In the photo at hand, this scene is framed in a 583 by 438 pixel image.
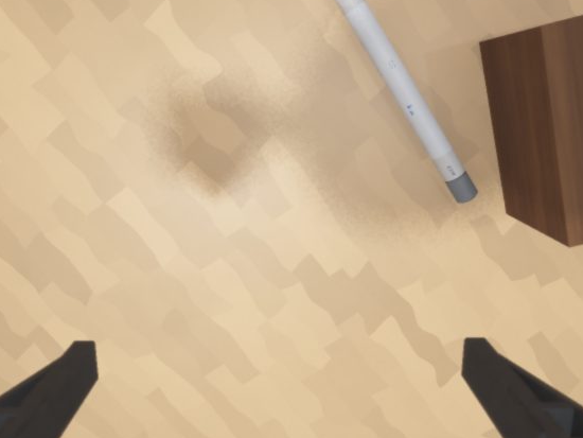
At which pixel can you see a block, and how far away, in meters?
[561,124], 0.180 meters

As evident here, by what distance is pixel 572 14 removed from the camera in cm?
22.2

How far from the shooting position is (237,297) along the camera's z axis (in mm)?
253

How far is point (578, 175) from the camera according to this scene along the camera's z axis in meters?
0.185

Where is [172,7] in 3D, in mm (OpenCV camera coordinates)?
(-54, -96, 217)

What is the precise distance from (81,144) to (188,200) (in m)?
0.057

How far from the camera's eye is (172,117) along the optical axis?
0.752ft

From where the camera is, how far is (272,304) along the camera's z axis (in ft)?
0.836

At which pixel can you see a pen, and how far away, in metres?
(396, 77), 0.217 metres

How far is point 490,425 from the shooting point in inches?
10.87

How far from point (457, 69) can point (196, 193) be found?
0.451 ft

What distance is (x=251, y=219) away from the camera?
9.56 inches

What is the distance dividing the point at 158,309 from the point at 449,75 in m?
0.185

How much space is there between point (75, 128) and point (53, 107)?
0.014 m

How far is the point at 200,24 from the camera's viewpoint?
0.719ft

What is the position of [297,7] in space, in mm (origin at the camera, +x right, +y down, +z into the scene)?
(3, -96, 218)
